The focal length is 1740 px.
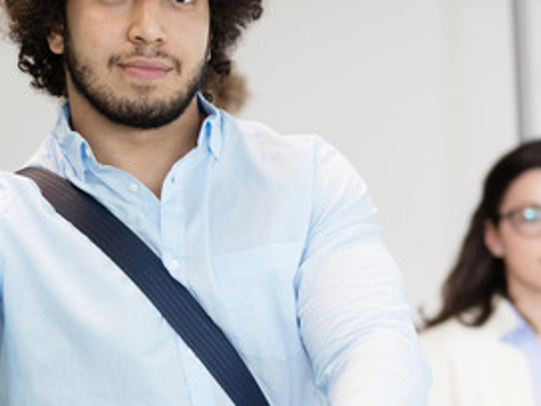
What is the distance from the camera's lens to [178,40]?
195 centimetres

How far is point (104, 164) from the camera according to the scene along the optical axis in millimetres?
2004

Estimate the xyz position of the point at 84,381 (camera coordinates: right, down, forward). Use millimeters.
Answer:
(-197, 189, 1838)

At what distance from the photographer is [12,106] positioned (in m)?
6.67

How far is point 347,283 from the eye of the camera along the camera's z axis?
184 centimetres

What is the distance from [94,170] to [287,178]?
0.72ft

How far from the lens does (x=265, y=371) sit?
188 centimetres

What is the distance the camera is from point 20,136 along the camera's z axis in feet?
21.7

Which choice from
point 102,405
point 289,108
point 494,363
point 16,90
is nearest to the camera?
point 102,405

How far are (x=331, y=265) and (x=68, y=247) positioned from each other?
0.29 meters

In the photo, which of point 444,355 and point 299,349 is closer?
point 299,349

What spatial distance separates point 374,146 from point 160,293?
3277 mm

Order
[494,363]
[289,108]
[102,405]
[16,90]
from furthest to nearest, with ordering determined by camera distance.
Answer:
1. [16,90]
2. [289,108]
3. [494,363]
4. [102,405]

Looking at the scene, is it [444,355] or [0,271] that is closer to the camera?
[0,271]

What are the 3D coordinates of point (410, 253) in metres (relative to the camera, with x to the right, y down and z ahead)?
(0.39, 0.14, 4.94)

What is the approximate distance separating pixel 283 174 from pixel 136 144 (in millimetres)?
175

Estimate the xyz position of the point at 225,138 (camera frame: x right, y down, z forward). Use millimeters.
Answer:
(-52, -74, 2010)

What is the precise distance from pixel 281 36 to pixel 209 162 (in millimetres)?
3386

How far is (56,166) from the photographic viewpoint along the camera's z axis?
6.57ft

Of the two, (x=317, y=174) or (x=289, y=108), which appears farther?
(x=289, y=108)

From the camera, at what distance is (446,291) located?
12.6ft

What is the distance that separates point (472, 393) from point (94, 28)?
178 cm

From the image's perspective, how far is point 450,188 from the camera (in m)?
4.92
